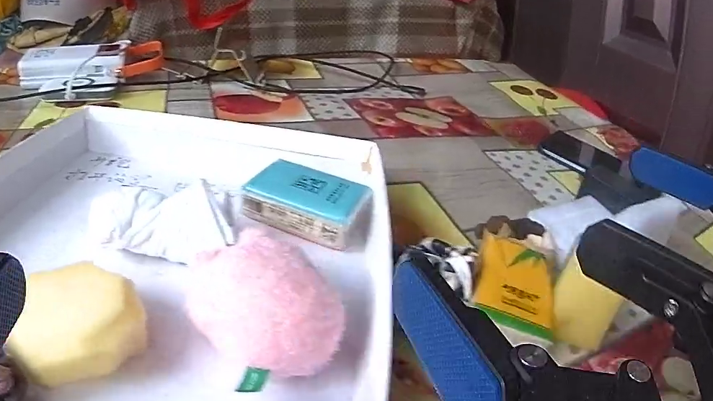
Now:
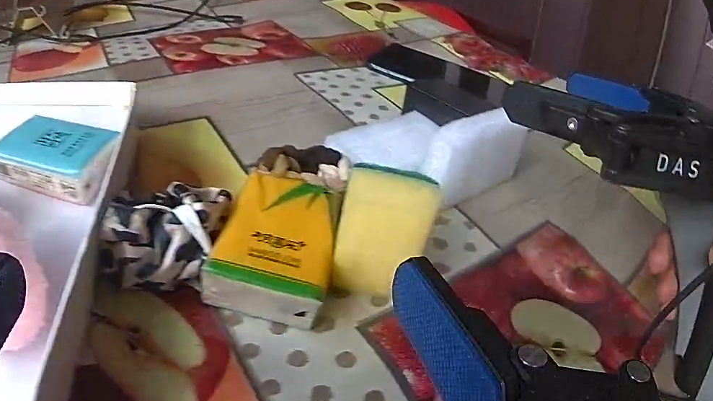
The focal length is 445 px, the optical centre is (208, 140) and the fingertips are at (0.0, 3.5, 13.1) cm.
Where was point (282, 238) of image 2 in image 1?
[523, 291]
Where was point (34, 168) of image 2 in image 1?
[296, 209]
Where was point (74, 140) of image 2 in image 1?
[333, 189]
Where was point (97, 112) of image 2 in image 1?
[336, 164]
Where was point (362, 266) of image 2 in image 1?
[574, 320]
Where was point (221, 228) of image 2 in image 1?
[478, 280]
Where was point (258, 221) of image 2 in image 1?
[504, 276]
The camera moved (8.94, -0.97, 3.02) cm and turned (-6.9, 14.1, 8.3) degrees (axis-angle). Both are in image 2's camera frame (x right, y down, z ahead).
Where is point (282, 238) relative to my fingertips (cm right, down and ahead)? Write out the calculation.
In image 1: (523, 291)
Lens distortion: too large to triangulate
Depth ≈ 18.9 cm
Right of the camera = (x - centre x) * depth / focal length = (282 - 208) * 18.9 / 445 = 3.1 cm
Down from the camera = (y - centre y) * depth / focal length = (238 - 140) * 18.9 / 445 = 4.2 cm
Offset = (right, down, depth) - fingertips = (3.1, 4.2, 18.9) - (0.0, 3.5, 13.1) = (3.1, 0.7, 5.8) cm
Between the fingers? no
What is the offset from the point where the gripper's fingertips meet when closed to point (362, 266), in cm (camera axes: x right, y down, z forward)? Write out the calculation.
In image 1: (574, 320)
Lens distortion: too large to triangulate
Depth ≈ 18.3 cm
Right of the camera ≈ 6.8 cm
Down from the camera ≈ 5.6 cm
Offset = (right, down, depth) - fingertips = (6.8, 5.6, 18.3) - (0.0, 3.5, 13.1) = (6.8, 2.1, 5.2) cm
Between the fingers? no
